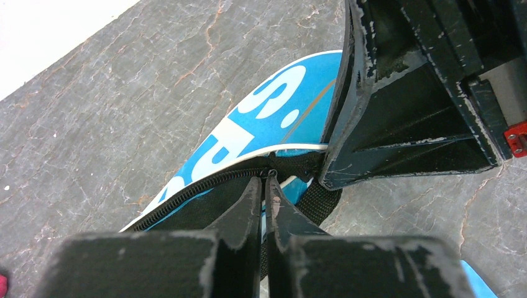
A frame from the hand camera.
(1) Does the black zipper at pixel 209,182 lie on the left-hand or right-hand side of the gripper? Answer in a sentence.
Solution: Relative to the gripper, the black zipper at pixel 209,182 is on the left.
